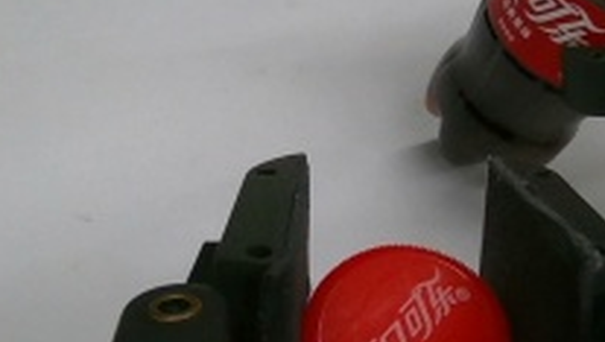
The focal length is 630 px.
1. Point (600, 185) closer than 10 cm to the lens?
No.
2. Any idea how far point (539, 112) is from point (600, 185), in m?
Roughly 0.110 m.
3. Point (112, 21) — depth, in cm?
Roughly 28.6 cm.
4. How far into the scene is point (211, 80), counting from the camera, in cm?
Roughly 28.5 cm.
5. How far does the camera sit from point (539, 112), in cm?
Roughly 23.3 cm.
